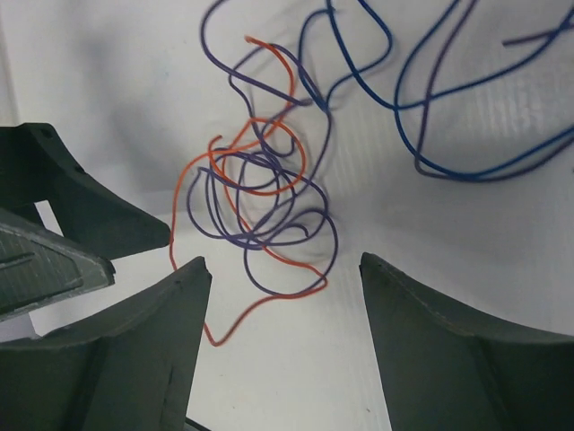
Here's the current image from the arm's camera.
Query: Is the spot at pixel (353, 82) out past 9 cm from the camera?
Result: yes
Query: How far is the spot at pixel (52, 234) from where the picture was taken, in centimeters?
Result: 16.0 cm
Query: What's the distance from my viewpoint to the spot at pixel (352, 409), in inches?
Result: 7.8 in
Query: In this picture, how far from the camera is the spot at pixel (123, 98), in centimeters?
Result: 26.3 cm
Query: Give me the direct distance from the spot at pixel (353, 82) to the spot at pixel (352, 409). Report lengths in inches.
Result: 6.9 in
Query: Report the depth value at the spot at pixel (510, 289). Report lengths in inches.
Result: 5.1 in
